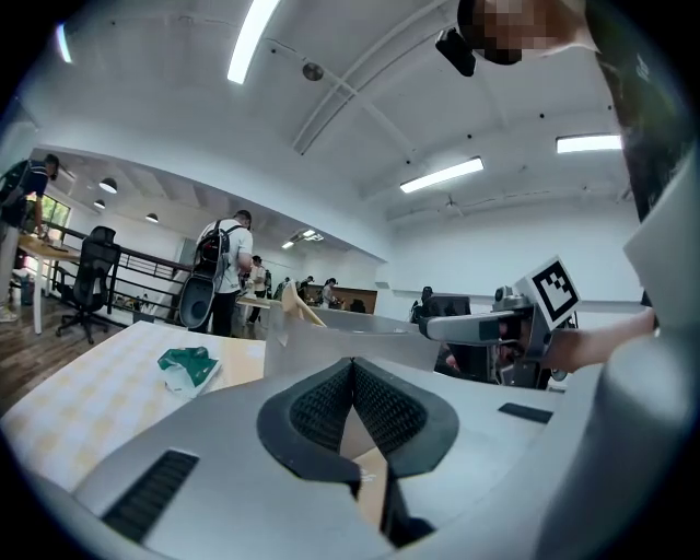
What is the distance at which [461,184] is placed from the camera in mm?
2691

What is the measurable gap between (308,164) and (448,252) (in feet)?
11.54

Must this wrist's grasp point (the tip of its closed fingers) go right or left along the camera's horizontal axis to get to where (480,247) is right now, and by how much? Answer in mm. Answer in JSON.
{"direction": "right", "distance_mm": 2647}

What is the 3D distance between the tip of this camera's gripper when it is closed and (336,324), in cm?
39.9

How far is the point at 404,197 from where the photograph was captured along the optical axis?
3.61 m

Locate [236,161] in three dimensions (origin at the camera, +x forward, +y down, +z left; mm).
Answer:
(2120, -1968, 1923)

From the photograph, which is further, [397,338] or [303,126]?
[303,126]

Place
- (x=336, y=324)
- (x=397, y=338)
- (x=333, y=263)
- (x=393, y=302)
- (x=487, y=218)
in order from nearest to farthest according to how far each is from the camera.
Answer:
1. (x=397, y=338)
2. (x=336, y=324)
3. (x=487, y=218)
4. (x=393, y=302)
5. (x=333, y=263)

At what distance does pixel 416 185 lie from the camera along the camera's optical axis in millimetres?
2414

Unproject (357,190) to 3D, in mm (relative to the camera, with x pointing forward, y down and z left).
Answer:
(3740, -2111, -144)

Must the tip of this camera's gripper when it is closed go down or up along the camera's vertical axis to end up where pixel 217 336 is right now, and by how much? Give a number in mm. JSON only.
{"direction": "down", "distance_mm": 224}

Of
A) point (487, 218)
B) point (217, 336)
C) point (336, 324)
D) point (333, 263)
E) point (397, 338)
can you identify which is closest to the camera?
point (397, 338)

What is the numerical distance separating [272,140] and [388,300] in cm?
449.6

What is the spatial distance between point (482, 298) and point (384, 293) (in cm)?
243.4

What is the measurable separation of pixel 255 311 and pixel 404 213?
4649 mm

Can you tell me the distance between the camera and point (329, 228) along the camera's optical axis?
3332mm

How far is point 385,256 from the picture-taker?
438.4cm

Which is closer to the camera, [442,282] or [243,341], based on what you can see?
[243,341]

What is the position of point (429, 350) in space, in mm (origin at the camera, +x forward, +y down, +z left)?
(336, 163, -176)

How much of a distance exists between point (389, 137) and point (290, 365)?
333.1 cm

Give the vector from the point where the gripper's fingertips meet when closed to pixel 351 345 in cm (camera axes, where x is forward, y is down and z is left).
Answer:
(9.6, 3.4, 0.7)

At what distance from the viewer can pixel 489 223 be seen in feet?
9.11

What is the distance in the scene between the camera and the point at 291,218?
285.6cm

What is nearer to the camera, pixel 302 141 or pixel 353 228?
pixel 302 141

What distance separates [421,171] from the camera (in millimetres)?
2698

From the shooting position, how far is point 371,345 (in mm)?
224

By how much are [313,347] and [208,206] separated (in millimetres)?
7742
